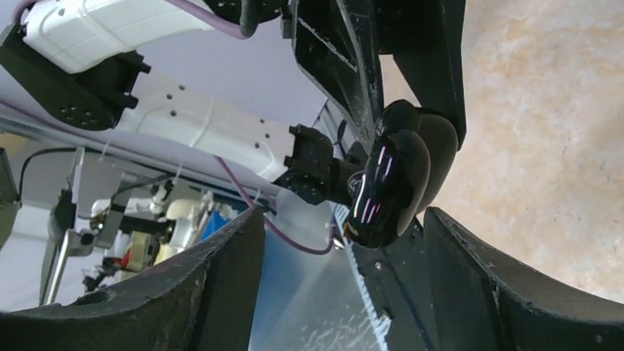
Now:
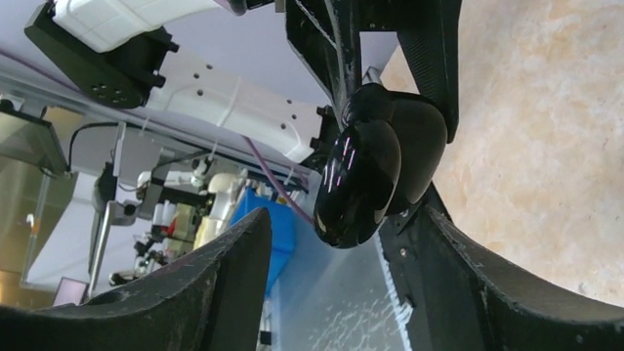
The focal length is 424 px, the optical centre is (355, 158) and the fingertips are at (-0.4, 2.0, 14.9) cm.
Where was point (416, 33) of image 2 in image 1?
[416, 56]
